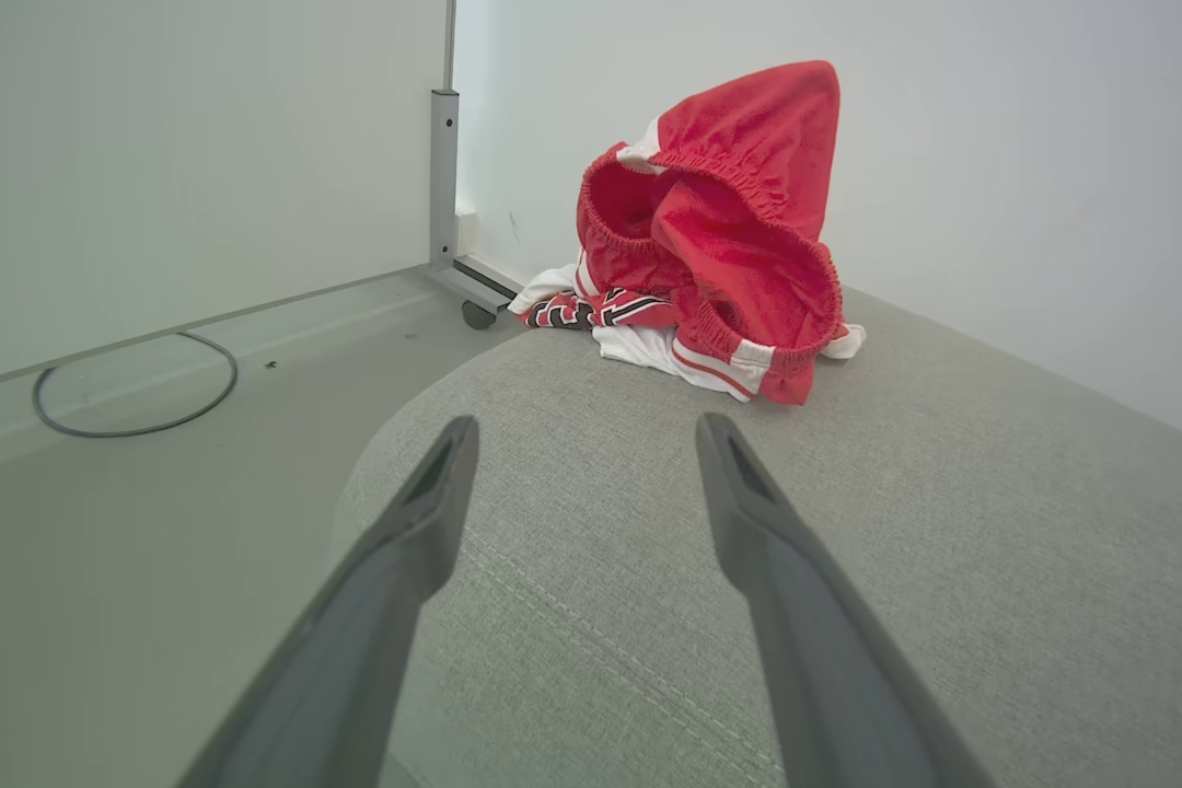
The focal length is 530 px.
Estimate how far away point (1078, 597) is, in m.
0.24
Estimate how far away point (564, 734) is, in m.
0.20
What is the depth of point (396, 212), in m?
0.91
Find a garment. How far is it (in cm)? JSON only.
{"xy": [704, 266], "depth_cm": 27.6}
